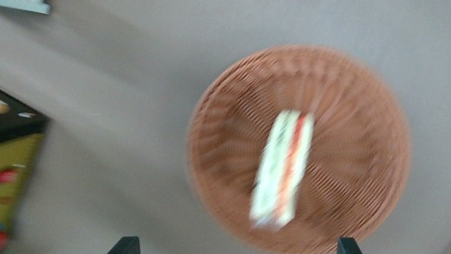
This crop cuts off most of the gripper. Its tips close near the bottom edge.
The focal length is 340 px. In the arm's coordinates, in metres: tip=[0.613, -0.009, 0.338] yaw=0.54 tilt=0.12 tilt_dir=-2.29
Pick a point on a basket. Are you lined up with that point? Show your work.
Basket: pixel (214, 99)
Going straight down, the gripper lands at: (280, 131)
Offset right in the image ≈ -0.086 m
Offset up in the image ≈ 0.042 m
Image right, in the arm's axes = (cos(yaw), sin(yaw)) = (cos(0.54), sin(0.54)) = (0.858, 0.514)
Image up, in the arm's axes = (-sin(yaw), cos(yaw)) = (-0.514, 0.858)
Move = offset right × image right + offset up × image up = -0.086 × (0.858, 0.514) + 0.042 × (-0.514, 0.858) = (-0.095, -0.008) m
New position = tip + move = (0.613, -0.009) + (-0.095, -0.008) = (0.518, -0.017) m
Distance to move = √((-0.095)² + (-0.008)²) = 0.095 m
Lined up (within 0.02 m)? 0.095 ≥ 0.02, so no
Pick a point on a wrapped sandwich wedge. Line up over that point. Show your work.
Wrapped sandwich wedge: pixel (283, 169)
Going straight down, the gripper lands at: (280, 131)
Offset right in the image ≈ 0.006 m
Offset up in the image ≈ -0.042 m
Image right, in the arm's axes = (cos(yaw), sin(yaw)) = (cos(0.54), sin(0.54)) = (0.858, 0.514)
Image up, in the arm's axes = (-sin(yaw), cos(yaw)) = (-0.514, 0.858)
Move = offset right × image right + offset up × image up = 0.006 × (0.858, 0.514) + (-0.042) × (-0.514, 0.858) = (0.027, -0.033) m
New position = tip + move = (0.613, -0.009) + (0.027, -0.033) = (0.640, -0.042) m
Distance to move = √(0.027² + (-0.033)²) = 0.043 m
Lined up already (within 0.02 m)? 0.043 ≥ 0.02, so no
